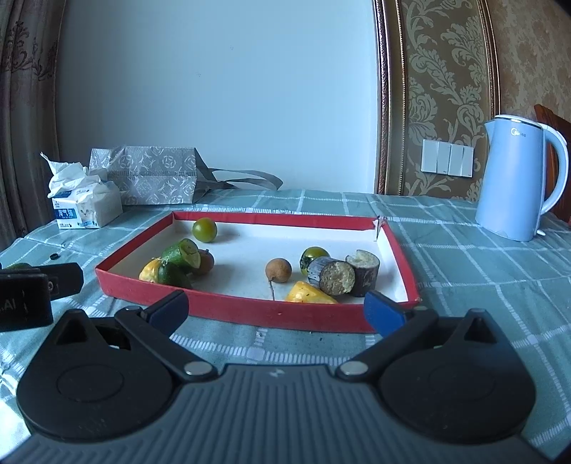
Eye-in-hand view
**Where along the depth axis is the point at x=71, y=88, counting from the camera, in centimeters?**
about 75.8 cm

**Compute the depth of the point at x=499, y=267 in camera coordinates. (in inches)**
about 10.9 in

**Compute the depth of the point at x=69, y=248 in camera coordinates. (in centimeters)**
about 34.8 cm

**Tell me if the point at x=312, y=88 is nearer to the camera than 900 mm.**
yes

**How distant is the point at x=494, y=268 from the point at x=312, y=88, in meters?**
about 0.647 m

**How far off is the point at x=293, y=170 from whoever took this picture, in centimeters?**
about 78.5 cm

